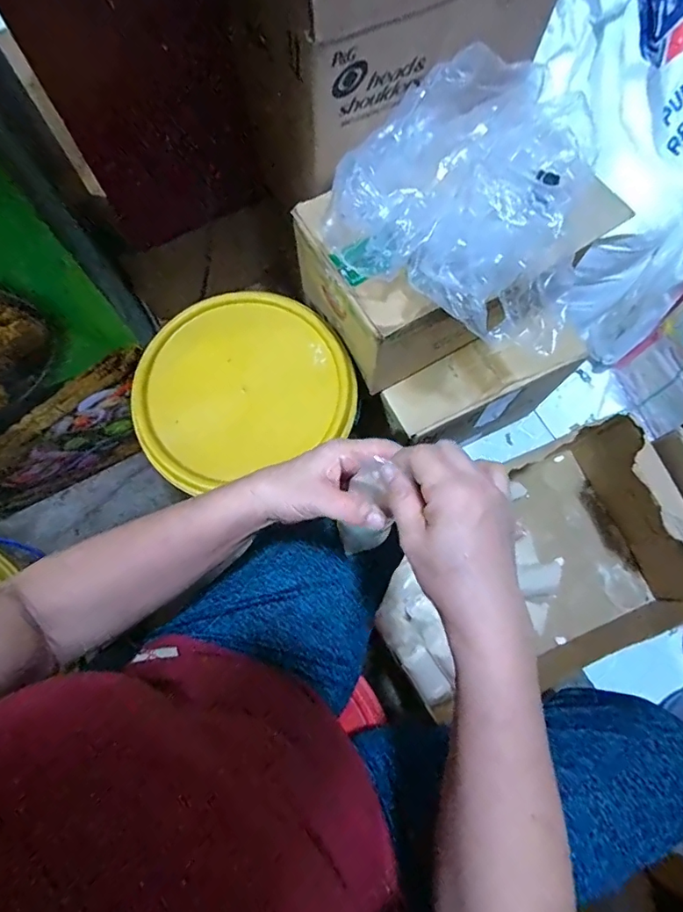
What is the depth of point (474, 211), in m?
0.46
